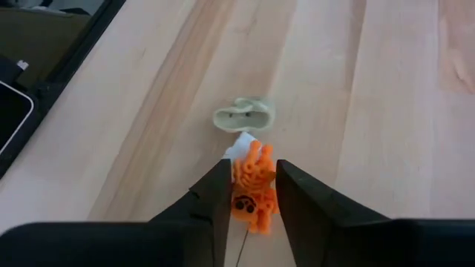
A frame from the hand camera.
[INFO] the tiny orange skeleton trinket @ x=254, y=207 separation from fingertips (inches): 0.6
